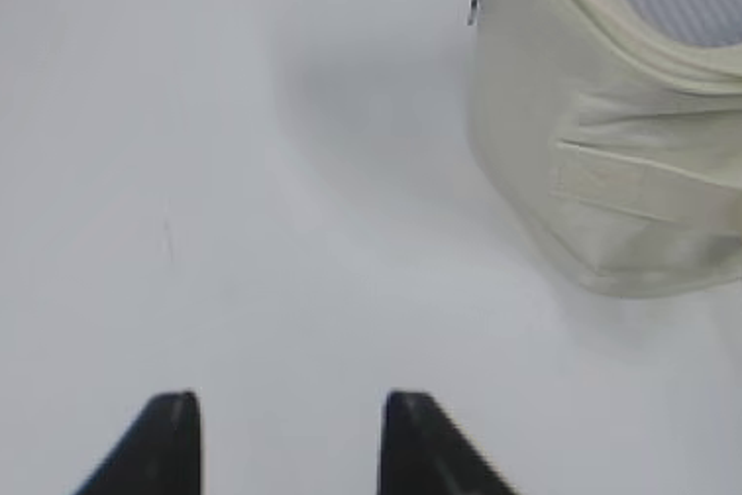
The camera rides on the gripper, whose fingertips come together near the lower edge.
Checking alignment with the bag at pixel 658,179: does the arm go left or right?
Confirmed: right.

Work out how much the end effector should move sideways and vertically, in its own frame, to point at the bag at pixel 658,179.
It's 15.2 cm to the right and 5.6 cm down.

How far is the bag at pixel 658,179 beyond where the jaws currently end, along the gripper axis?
Approximately 26.5 cm.

